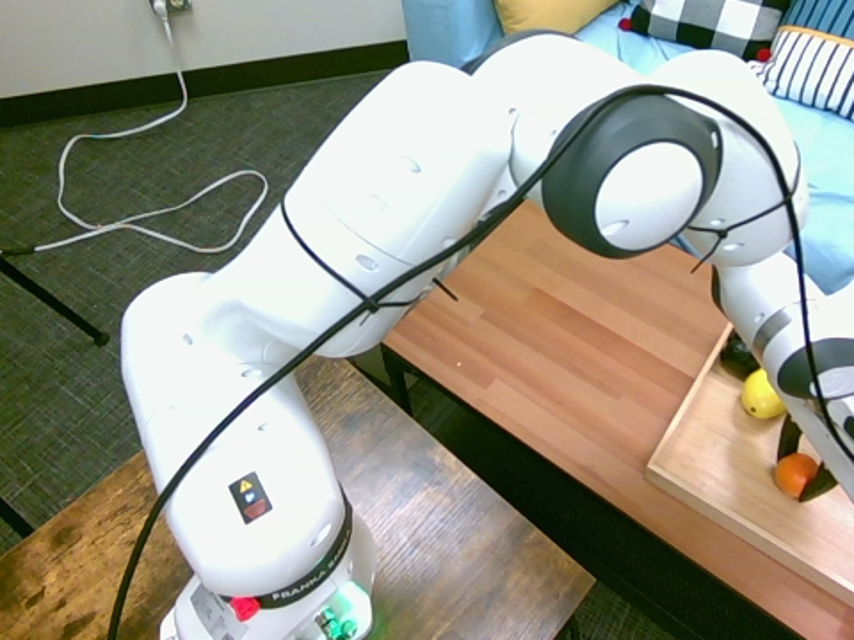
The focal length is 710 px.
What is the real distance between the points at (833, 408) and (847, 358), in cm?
12.7
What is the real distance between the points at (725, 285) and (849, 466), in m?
0.245
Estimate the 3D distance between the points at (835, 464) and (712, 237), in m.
0.428
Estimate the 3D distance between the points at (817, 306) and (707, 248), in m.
0.213
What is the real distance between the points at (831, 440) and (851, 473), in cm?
4.1
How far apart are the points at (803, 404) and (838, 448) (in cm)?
7.0
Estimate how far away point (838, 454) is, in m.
0.787
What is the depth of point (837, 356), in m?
0.660
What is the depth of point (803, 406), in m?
0.847
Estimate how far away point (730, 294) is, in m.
0.753
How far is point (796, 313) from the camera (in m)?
0.690
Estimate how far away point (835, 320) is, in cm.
67.3
